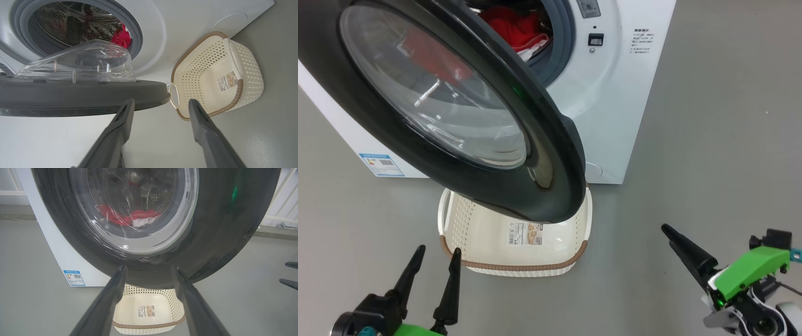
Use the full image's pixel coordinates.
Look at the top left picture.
**Question:** What's the z-distance of the clothes seen at [121, 39] from the camera? Use cm. Answer in JSON.
**Answer:** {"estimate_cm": 55.8}

**Question:** depth of the point at [137, 28]
Use cm. Answer in JSON.
**Answer:** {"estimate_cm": 40.9}

**Question:** Assess if the point at [280, 87] is at a larger distance from the camera than the point at [261, 41]. Answer in JSON.
**Answer:** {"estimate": false}

**Question:** Tell me the distance between the clothes seen at [121, 39] and the point at [137, 28]. Use cm. Answer in JSON.
**Answer:** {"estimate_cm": 16.8}

